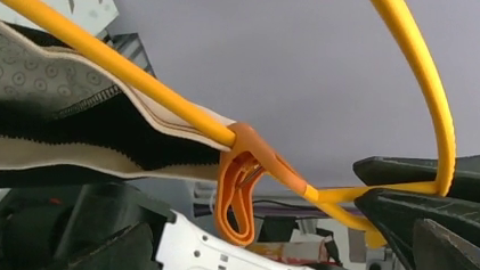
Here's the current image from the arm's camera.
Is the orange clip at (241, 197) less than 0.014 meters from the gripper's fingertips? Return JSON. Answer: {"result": false}
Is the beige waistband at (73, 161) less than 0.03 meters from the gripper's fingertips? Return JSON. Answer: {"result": false}
